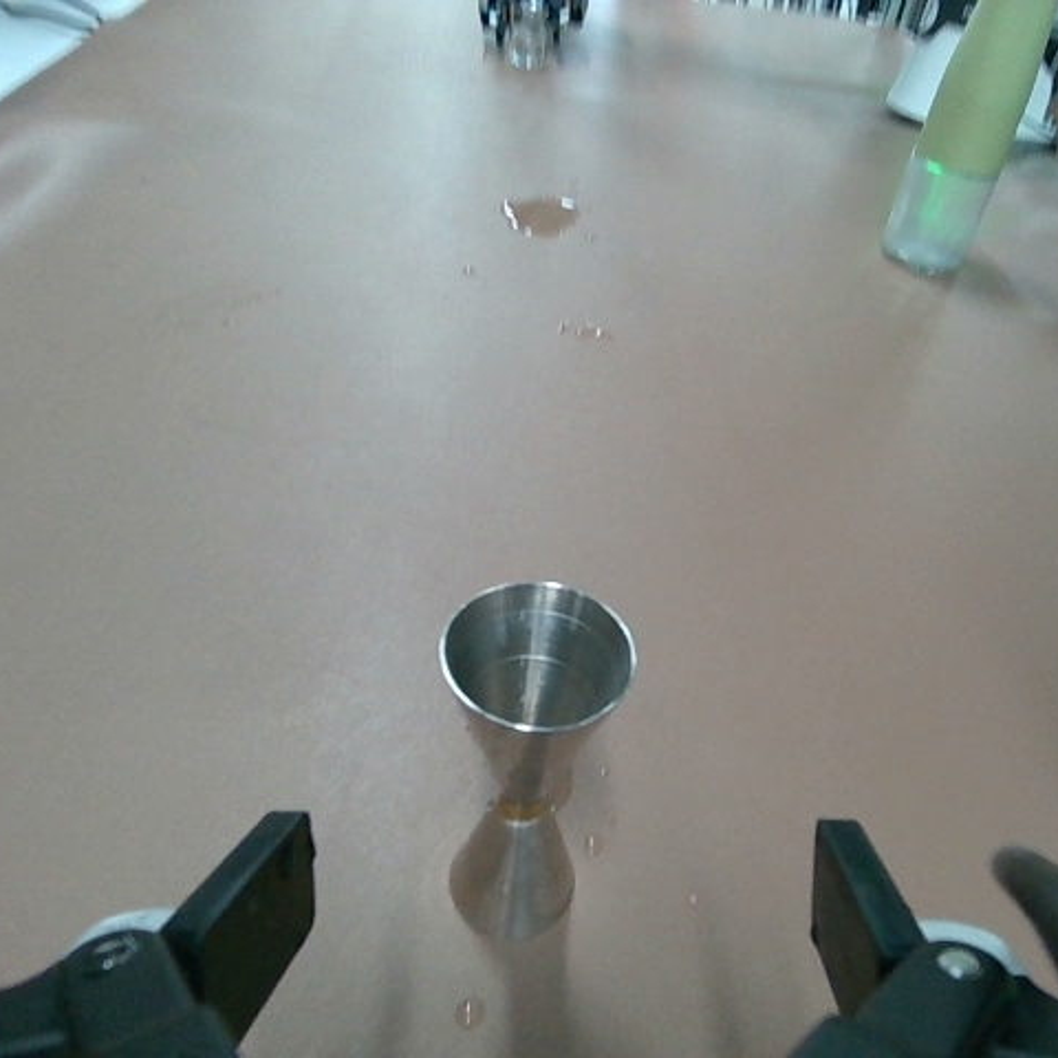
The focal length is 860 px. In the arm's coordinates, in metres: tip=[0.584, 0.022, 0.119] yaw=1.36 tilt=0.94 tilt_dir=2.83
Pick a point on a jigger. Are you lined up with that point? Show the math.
Jigger: at (534, 655)
Going straight down, the gripper lands: below the picture
Gap right in the picture ≈ -0.008 m
Gap up in the picture ≈ 0.070 m
Picture right, in the arm's axes = (cos(yaw), sin(yaw)) = (cos(1.36), sin(1.36)) = (0.209, 0.978)
Picture up, in the arm's axes = (-sin(yaw), cos(yaw)) = (-0.978, 0.209)
Move = gap right × picture right + gap up × picture up = -0.008 × (0.209, 0.978) + 0.070 × (-0.978, 0.209) = (-0.070, 0.007) m
New position = tip + move = (0.584, 0.022) + (-0.070, 0.007) = (0.514, 0.029) m
Length of the move = √((-0.070)² + 0.007²) = 0.070 m
Lined up (within 0.02 m)? 0.070 ≥ 0.02, so no
